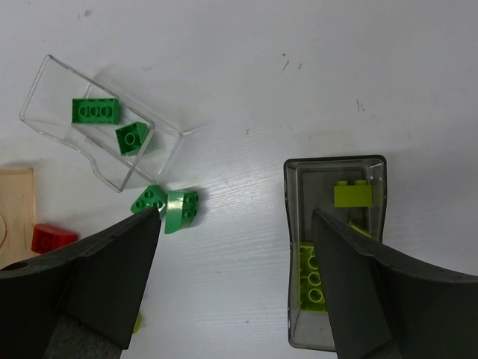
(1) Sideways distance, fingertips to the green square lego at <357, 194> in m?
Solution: Right: 0.105 m
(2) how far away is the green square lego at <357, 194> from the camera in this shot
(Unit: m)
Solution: 0.260 m
